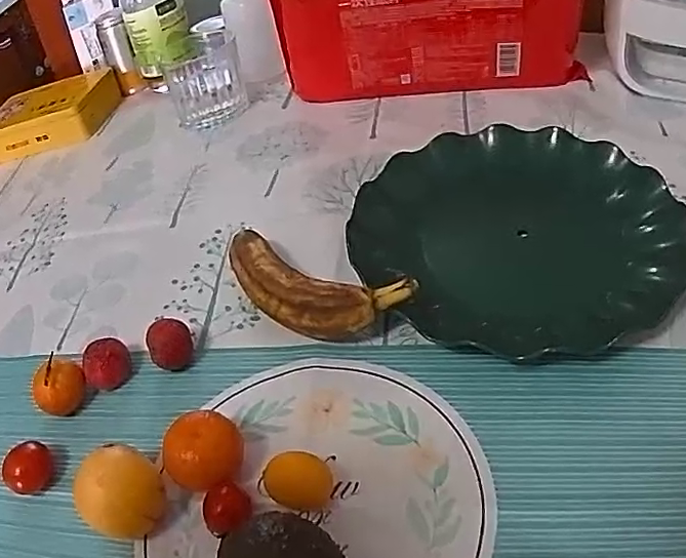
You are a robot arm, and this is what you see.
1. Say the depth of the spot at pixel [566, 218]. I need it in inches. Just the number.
17.2
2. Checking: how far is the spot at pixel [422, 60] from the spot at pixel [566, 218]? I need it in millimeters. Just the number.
239
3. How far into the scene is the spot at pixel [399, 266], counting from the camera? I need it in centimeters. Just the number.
42.2
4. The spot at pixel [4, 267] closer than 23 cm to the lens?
No.
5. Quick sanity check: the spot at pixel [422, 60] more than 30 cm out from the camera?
Yes.
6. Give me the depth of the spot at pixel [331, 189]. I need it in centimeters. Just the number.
52.1
